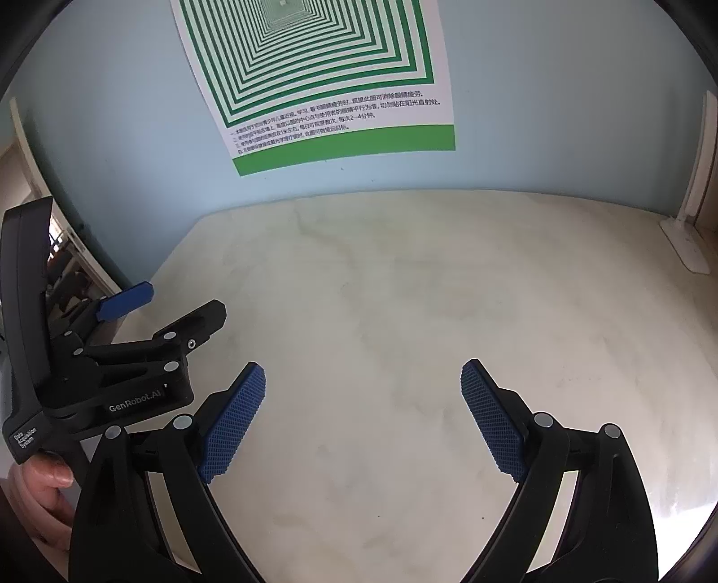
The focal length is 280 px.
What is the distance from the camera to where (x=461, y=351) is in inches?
10.69

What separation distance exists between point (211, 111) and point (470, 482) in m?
0.75

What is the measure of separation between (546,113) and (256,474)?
2.215 feet

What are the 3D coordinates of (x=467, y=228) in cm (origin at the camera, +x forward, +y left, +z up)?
(39.1, -16.0, 10.0)

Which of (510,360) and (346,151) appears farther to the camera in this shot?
(346,151)

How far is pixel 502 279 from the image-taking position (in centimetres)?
31.7

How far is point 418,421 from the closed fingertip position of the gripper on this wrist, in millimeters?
144

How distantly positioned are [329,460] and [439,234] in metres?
0.34

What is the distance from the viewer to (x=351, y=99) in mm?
394

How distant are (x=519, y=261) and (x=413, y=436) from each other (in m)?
0.26

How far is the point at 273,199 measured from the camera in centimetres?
60.0

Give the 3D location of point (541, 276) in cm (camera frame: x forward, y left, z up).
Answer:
(30.5, -23.4, 2.1)

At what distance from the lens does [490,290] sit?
31.2cm

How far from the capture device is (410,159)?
1.530 feet

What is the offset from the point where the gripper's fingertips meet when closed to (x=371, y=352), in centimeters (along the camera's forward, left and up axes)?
(16.9, -0.8, -2.9)

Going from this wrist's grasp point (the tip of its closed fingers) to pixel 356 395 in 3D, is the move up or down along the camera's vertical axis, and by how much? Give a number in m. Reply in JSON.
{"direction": "down", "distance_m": 0.069}

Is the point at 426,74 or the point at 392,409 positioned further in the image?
the point at 426,74

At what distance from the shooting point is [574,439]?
0.06m

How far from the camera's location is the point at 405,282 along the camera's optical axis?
13.83 inches

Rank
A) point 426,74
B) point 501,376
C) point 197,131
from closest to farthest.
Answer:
point 501,376, point 426,74, point 197,131

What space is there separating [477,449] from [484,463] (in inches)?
0.64

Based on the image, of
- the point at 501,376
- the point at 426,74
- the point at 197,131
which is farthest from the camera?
the point at 197,131

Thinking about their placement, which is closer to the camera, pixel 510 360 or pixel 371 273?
pixel 510 360

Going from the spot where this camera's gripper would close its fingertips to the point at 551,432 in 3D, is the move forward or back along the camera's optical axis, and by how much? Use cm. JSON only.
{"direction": "back", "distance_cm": 6.5}

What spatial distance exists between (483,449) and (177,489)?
0.24m

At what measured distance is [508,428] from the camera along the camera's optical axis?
0.07 meters

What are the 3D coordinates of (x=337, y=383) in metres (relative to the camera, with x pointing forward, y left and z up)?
(0.282, 0.028, -0.097)
